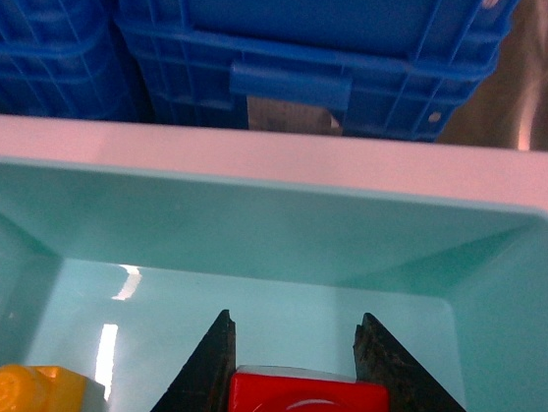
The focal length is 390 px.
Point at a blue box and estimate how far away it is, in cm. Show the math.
Position in the image: (201, 75)
Edges: (141, 69), (460, 104)
Size in the image = sqrt((460 - 141)^2 + (104 - 69)^2) = 321 px
True size ≈ 29.0 cm
Depth = focal length * true size / size in the image = 390 * 29.0 / 321 = 35.2 cm
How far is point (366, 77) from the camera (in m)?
0.325
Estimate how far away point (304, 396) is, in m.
0.075
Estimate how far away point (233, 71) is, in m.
0.330
